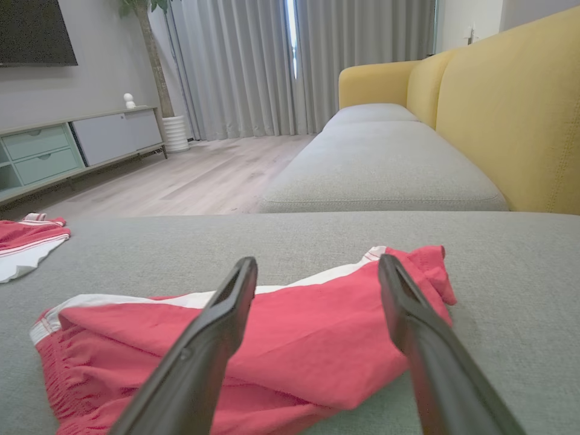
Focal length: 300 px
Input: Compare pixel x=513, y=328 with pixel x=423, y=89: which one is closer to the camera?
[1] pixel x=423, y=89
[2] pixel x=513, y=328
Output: [2] pixel x=513, y=328
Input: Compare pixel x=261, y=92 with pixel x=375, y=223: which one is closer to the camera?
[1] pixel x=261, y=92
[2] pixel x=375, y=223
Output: [2] pixel x=375, y=223
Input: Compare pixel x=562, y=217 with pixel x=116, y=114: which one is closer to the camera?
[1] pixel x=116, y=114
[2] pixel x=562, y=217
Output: [2] pixel x=562, y=217
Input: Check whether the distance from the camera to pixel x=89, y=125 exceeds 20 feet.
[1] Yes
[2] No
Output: [2] No
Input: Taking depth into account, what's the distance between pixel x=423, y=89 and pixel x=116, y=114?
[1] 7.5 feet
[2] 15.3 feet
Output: [1] 7.5 feet
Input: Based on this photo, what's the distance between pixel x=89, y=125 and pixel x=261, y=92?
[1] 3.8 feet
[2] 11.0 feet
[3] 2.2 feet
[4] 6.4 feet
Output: [4] 6.4 feet
